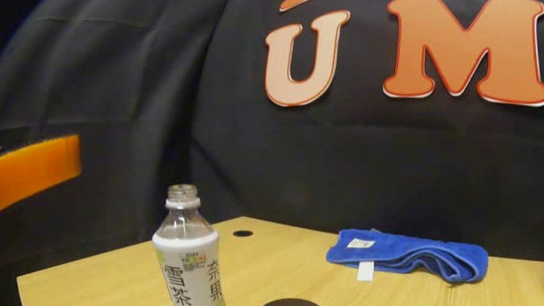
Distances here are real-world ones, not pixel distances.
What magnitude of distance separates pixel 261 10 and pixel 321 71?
513mm

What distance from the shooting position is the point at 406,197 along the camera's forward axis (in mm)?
585

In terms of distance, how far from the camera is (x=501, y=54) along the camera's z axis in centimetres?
42.6

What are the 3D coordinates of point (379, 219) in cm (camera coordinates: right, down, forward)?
(25.1, 17.8, 63.2)

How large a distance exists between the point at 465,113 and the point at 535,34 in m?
0.271

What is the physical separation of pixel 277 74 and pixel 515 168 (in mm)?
714

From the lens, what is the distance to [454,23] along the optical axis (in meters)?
0.506

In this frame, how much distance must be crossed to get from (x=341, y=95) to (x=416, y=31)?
26.3cm

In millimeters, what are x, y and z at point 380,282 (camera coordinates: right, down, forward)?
(176, 253, 422)

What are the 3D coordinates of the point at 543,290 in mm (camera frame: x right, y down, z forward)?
(439, 254, 267)

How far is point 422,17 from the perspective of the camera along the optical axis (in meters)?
0.565

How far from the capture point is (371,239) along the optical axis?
60.0cm

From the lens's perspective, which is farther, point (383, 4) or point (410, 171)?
point (383, 4)

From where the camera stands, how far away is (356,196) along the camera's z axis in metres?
0.672

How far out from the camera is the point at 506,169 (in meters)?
0.427

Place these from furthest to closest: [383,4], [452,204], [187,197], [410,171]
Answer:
[383,4] > [410,171] > [452,204] > [187,197]

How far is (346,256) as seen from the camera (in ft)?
1.768

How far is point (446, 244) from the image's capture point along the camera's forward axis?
49.3 cm

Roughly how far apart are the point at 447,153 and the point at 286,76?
0.527 metres

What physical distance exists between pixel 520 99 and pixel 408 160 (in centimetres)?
29.2

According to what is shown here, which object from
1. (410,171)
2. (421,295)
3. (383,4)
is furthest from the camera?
(383,4)

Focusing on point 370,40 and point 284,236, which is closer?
point 370,40

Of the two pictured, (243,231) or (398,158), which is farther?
(243,231)
